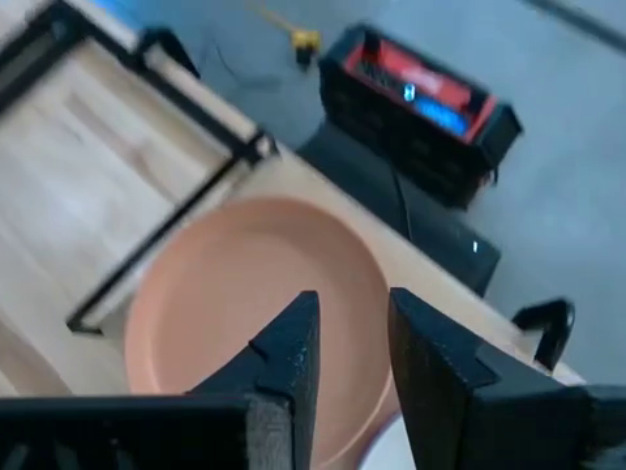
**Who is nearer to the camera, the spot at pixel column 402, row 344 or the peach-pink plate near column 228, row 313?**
The nearer one is the spot at pixel column 402, row 344.

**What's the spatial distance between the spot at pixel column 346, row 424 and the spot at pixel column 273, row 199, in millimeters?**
157 millimeters or so.

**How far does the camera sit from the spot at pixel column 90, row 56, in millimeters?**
594 millimeters.

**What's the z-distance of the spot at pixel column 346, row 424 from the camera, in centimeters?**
The camera is 24.8 centimeters from the spot at pixel column 346, row 424.

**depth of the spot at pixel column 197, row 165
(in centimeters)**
Around 52.8 centimeters.

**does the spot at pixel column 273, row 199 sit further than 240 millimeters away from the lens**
yes

